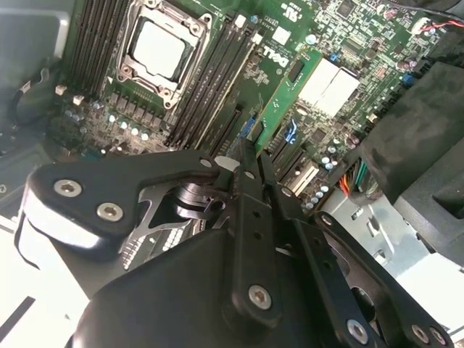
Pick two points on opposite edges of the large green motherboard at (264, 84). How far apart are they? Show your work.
True size ≈ 32.4 cm
Opposite edges: (68, 45), (384, 108)
Size in pixels = √((384 − 68)² + (108 − 45)²) = 322 px
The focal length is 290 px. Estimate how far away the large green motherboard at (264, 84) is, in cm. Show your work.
Depth = focal length × true size ÷ size in pixels = 290 × 32.4 ÷ 322 = 29.2 cm
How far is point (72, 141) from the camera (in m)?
0.339
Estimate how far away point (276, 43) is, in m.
0.267
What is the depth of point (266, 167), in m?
0.149
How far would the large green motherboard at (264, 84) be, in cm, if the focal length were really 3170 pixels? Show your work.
Depth = focal length × true size ÷ size in pixels = 3170 × 32.4 ÷ 322 = 319.0 cm
